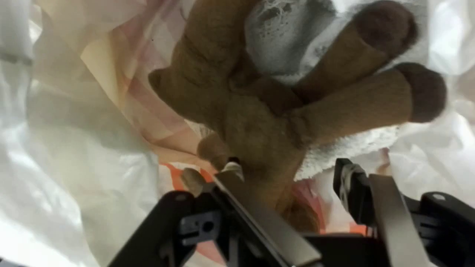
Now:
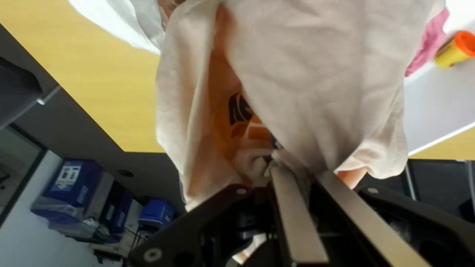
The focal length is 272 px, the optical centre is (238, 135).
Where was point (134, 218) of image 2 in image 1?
out of view
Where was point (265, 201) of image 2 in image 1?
on the gripper
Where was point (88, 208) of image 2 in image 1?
out of view
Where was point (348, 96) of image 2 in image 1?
out of view
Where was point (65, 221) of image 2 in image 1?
out of view
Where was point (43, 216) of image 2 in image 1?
out of view
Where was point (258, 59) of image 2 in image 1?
out of view
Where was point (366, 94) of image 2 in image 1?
out of view
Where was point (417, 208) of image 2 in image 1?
on the gripper
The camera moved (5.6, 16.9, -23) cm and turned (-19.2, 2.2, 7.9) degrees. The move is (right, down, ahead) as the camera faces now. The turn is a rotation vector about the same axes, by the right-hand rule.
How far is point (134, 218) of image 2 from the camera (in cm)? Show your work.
Same point in image 1: out of view, so can't triangulate
Depth by eye ≈ 452.3 cm
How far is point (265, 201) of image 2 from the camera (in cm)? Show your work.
Same point in image 1: it moves with the camera, so can't triangulate
Depth by eye ≈ 11.8 cm
